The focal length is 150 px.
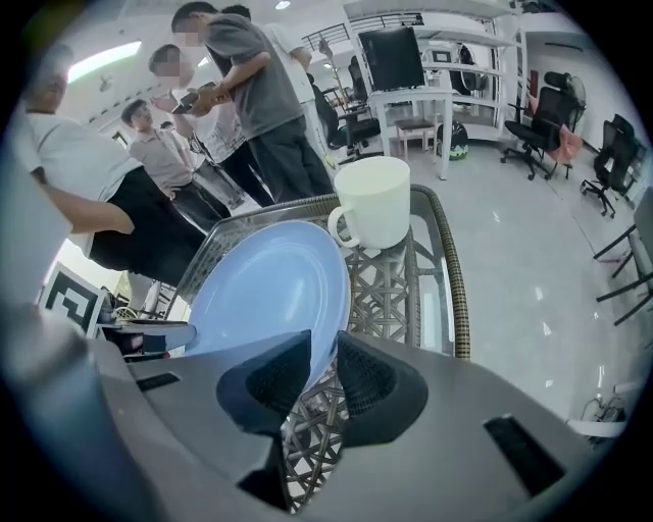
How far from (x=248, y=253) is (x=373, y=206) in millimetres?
189

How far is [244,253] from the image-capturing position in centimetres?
22.2

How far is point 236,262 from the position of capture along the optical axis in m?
0.220

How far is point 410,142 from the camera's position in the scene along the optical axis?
1.497 meters

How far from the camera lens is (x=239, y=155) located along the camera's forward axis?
0.885 m

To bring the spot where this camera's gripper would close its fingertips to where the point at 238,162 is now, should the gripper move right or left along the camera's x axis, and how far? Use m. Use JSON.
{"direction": "left", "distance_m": 0.639}

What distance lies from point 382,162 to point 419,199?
121 mm

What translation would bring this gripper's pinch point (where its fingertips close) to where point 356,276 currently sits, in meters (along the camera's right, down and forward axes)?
(0.046, -0.029, 0.096)

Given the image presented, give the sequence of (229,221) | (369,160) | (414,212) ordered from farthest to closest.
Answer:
(229,221), (414,212), (369,160)

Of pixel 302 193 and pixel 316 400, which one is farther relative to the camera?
pixel 302 193

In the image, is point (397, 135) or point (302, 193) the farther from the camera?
point (397, 135)

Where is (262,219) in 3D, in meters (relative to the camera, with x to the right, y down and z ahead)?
(-0.160, -0.097, 0.361)

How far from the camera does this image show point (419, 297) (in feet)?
0.527

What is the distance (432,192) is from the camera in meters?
0.219

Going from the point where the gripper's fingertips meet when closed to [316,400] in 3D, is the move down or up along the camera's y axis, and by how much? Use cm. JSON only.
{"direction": "down", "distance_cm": 10.2}

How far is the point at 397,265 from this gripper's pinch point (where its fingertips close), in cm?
13.8

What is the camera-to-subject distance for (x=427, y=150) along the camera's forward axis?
4.515 ft

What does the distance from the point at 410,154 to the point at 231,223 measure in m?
1.906

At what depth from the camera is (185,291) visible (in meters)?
0.332

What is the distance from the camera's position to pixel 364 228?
169 millimetres

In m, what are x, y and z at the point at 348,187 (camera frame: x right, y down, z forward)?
(0.022, -0.074, 0.149)

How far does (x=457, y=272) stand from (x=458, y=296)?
29 millimetres

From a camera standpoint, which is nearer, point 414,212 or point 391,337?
point 391,337

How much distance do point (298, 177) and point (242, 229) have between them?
1.220 ft

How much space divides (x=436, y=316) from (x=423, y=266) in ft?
0.209

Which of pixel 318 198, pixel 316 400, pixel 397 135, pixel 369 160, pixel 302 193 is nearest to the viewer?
pixel 316 400

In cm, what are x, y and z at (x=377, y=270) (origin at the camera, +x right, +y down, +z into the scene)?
(6.6, 1.6, 19.7)
